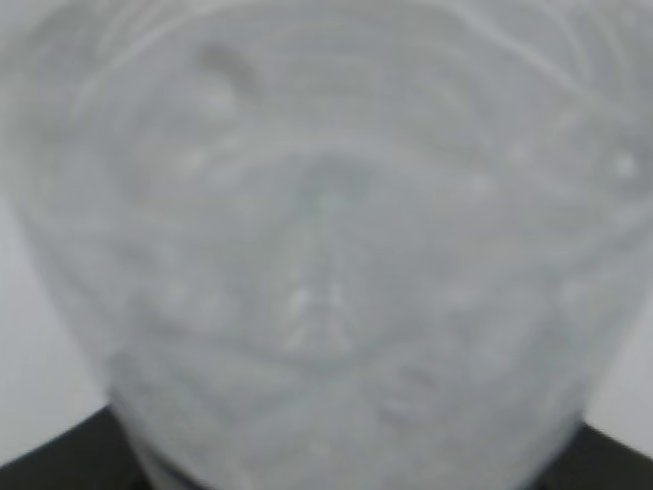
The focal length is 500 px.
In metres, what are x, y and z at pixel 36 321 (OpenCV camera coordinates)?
(-0.131, 0.042, 0.226)

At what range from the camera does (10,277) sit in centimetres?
24.6

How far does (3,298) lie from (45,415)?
7.2cm

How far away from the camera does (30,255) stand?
0.838 ft

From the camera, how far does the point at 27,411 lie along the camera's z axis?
196mm

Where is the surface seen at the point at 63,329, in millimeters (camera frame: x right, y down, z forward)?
(-117, 45, 223)

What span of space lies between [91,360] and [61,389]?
1.5cm

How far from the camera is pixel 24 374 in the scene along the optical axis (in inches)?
8.18

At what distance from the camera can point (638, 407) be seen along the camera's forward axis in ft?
0.61

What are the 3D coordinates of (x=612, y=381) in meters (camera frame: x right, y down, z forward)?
(0.109, 0.059, 0.194)

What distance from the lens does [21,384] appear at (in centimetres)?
20.4

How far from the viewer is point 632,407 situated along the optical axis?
18.5cm

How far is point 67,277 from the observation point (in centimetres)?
24.5

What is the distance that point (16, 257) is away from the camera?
25.5 cm
